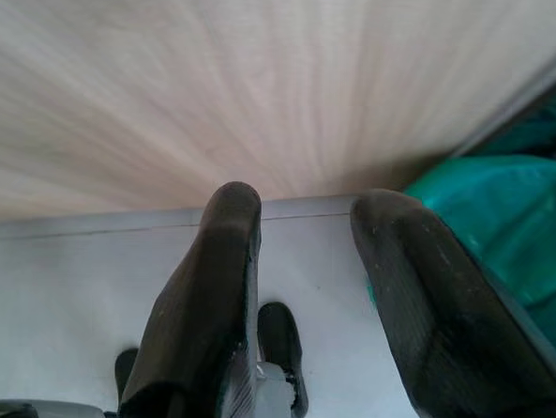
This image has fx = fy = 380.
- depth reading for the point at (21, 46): 18.3 cm
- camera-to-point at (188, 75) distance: 21.5 cm
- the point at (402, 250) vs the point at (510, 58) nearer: the point at (402, 250)
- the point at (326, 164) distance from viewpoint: 41.8 cm
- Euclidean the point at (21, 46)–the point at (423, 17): 19.6 cm
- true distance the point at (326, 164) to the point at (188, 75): 23.0 cm
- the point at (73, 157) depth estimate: 36.2 cm
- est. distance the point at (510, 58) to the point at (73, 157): 36.6 cm
